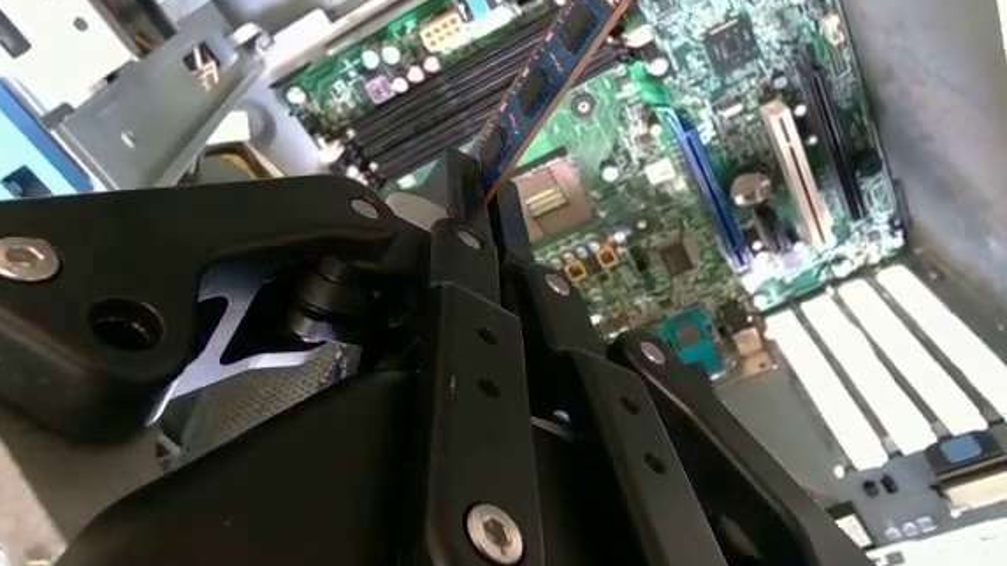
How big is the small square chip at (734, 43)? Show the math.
Actual size ≈ 2.2 cm
Edges: (709, 56), (753, 35)
Size in the image = √((753 - 709)² + (56 - 35)²) = 49 px
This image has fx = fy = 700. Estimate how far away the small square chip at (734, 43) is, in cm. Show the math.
Depth = focal length × actual size / size in the image = 700 × 2.2 / 49 = 31.4 cm
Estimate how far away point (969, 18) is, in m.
0.228
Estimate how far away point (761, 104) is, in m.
0.335
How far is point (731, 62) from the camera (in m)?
0.324
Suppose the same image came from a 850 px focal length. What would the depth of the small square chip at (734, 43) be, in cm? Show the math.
Depth = focal length × actual size / size in the image = 850 × 2.2 / 49 = 38.2 cm
